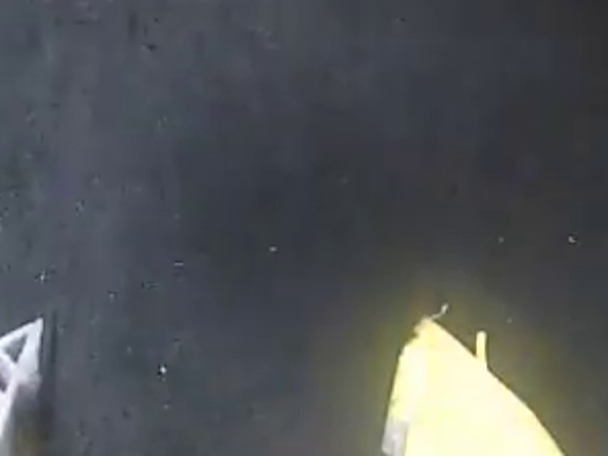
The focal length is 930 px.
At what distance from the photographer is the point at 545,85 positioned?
171 millimetres

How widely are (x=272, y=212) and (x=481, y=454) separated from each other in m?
0.069

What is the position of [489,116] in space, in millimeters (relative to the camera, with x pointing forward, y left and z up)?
(170, -32, 20)

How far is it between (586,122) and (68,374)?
10.1 centimetres

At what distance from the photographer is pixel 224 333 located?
0.544 ft

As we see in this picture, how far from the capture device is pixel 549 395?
0.574 feet

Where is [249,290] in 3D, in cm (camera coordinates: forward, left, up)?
(16.6, 1.0, -1.1)

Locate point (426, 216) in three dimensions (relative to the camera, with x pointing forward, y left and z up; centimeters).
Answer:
(17.0, -2.1, 0.2)

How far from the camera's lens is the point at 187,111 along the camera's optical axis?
162mm

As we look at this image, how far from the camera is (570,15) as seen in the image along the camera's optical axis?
6.75 inches

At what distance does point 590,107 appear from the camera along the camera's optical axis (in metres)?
0.173

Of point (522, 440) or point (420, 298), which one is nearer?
point (522, 440)

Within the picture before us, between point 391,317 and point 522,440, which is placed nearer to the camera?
point 522,440

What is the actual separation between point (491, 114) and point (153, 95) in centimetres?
5.9

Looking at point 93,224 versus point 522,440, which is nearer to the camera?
point 522,440

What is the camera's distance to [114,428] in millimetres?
165

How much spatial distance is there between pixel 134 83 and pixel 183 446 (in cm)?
6.5

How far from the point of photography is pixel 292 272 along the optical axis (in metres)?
0.167

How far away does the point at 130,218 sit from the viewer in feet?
0.531

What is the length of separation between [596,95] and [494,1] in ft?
0.080

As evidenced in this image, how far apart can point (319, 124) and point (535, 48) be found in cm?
3.9
